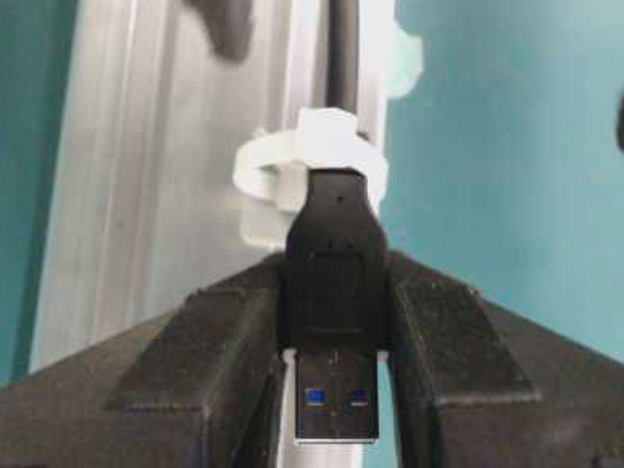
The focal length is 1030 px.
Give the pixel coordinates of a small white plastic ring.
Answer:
[310,163]

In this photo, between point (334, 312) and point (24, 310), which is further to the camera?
point (24, 310)

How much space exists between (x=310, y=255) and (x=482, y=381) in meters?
0.057

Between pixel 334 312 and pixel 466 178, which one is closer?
pixel 334 312

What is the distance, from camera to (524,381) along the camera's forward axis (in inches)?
3.46

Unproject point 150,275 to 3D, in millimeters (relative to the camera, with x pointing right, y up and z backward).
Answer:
(-28, -7, -183)

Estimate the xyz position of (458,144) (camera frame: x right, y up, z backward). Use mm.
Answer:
(31, 19, -217)

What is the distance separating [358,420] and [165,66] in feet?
0.269

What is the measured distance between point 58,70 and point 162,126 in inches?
1.48

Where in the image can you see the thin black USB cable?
(334, 254)

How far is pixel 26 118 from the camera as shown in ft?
0.694

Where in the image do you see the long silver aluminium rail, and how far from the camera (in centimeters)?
(157,170), 18.8 centimeters

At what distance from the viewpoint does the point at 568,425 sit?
0.261 feet

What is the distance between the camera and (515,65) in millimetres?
221

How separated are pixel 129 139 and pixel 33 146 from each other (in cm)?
3.2

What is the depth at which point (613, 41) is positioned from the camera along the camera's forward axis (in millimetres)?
224

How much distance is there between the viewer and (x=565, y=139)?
0.716 feet

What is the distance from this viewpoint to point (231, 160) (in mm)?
188

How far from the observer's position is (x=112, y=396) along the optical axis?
0.289ft

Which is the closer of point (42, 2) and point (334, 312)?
point (334, 312)
